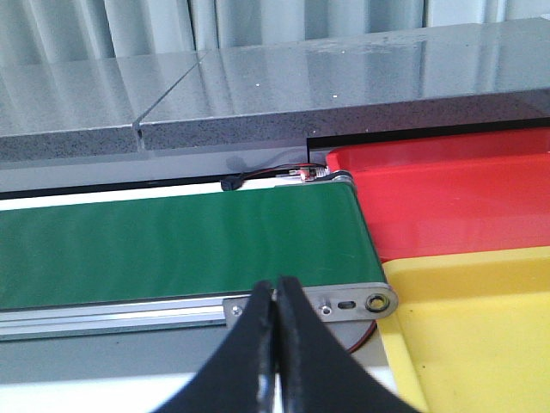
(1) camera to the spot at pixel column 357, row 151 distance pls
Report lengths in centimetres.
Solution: Close to 57.4 centimetres.
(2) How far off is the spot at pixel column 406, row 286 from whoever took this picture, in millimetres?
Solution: The spot at pixel column 406, row 286 sits about 351 millimetres away.
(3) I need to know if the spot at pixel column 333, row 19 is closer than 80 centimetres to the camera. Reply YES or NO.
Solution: NO
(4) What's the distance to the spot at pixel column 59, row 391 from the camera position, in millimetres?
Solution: The depth is 316 millimetres.
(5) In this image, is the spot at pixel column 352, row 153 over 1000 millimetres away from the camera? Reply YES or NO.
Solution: NO
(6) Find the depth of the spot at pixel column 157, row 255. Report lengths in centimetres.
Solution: 33.5 centimetres, roughly.
